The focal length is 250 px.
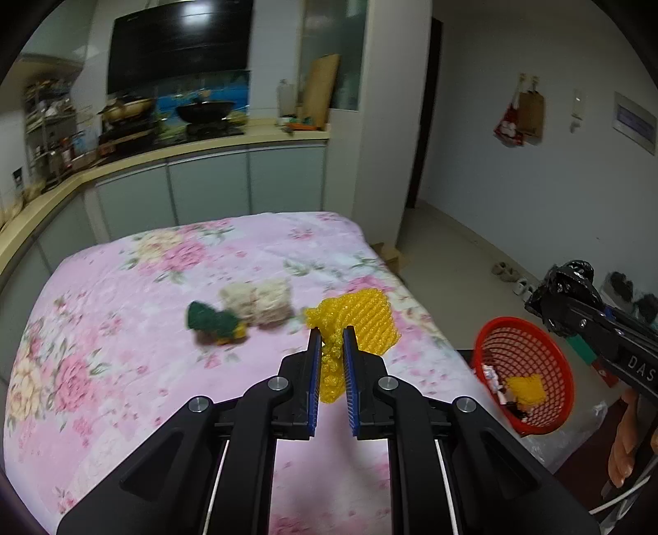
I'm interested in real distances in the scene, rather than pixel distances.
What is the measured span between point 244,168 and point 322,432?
107.7 cm

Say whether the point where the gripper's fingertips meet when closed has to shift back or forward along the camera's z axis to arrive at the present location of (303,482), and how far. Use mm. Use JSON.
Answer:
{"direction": "forward", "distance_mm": 21}

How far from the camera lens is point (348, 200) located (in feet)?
3.584

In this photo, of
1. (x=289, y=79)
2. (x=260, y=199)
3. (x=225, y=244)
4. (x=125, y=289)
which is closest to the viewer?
(x=125, y=289)

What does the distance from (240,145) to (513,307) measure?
1.800 m

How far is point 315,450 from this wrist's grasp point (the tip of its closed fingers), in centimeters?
12.3

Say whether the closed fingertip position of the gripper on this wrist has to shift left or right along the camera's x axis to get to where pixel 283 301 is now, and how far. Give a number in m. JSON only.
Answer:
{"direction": "left", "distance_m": 0.048}

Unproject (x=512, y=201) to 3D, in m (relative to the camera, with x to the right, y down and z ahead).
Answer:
(1.434, -0.558, 1.540)

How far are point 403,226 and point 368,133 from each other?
127.0cm

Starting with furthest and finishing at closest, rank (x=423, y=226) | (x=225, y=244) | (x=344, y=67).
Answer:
(x=423, y=226) > (x=344, y=67) > (x=225, y=244)

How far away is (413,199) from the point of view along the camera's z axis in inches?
94.83

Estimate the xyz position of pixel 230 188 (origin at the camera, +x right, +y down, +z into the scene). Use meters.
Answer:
(-0.438, -0.380, 1.029)

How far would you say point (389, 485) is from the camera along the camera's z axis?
149 millimetres

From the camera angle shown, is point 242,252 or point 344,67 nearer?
point 242,252

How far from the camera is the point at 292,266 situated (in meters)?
0.365

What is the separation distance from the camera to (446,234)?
2033 millimetres

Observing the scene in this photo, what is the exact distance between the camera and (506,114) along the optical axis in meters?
1.246

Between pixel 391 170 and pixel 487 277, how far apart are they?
111.8 centimetres

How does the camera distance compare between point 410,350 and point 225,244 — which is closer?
point 410,350

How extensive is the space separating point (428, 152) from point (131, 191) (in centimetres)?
239.9

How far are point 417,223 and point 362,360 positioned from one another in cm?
225.4

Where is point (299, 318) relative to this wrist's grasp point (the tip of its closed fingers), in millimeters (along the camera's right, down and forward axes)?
(-34, 18, 160)

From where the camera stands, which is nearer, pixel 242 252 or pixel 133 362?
pixel 133 362

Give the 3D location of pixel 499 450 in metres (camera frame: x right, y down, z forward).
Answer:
(0.045, 0.046, 0.043)

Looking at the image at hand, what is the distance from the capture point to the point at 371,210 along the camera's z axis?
1133 millimetres

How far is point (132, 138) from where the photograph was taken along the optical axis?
2.403 feet

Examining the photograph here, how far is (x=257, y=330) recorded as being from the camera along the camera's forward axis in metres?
0.274
